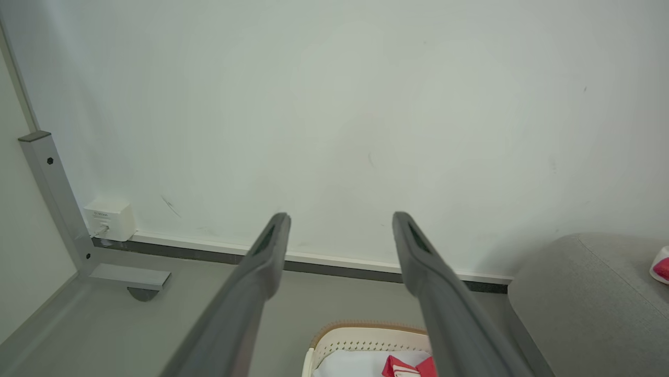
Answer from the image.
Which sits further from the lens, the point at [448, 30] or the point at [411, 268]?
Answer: point at [448, 30]
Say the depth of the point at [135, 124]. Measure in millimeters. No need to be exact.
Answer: 532
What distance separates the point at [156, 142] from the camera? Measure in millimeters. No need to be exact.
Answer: 553
